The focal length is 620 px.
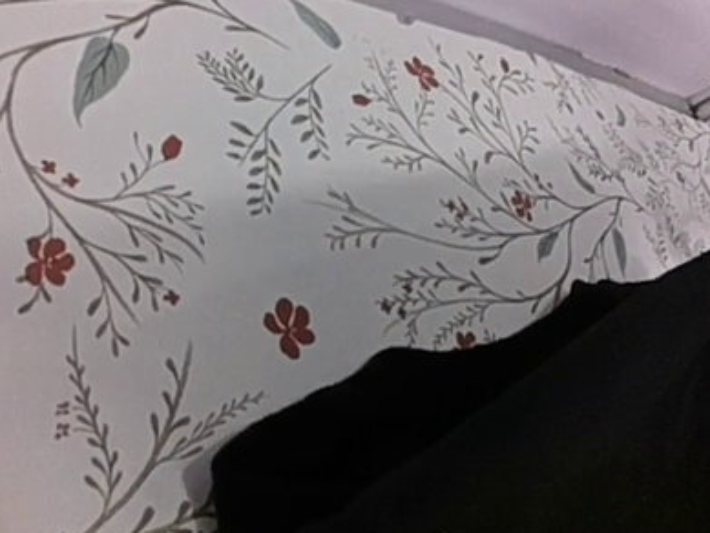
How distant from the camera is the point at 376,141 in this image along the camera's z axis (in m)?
0.232

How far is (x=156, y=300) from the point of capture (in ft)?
0.510

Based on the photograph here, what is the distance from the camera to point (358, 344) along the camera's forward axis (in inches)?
7.54

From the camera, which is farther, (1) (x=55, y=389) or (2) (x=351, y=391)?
(2) (x=351, y=391)

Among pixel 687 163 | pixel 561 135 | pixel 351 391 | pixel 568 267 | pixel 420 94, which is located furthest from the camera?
pixel 687 163

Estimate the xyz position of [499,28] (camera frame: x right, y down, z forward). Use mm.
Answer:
(85, -141, 344)

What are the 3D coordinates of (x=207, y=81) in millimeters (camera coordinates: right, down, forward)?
(-48, -60, 192)

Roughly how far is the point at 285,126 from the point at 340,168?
0.95 inches

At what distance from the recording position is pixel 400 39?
270mm

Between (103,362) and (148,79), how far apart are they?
3.48 inches

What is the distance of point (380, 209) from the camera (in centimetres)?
22.0

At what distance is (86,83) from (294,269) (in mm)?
83

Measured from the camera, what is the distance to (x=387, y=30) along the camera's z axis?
26.7 cm

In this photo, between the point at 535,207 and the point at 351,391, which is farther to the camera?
the point at 535,207

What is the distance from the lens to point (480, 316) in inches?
9.16

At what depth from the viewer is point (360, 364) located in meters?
0.189

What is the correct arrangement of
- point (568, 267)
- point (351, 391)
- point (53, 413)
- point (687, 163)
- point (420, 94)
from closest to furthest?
point (53, 413) < point (351, 391) < point (420, 94) < point (568, 267) < point (687, 163)

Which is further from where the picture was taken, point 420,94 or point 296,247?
point 420,94

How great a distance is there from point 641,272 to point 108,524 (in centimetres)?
31.4

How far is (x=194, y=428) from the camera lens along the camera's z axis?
150 millimetres

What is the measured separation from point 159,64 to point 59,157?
49 millimetres

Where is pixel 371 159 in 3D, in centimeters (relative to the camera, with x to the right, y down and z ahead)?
(0.6, -3.9, 22.7)

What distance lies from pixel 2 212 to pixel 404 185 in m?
0.144
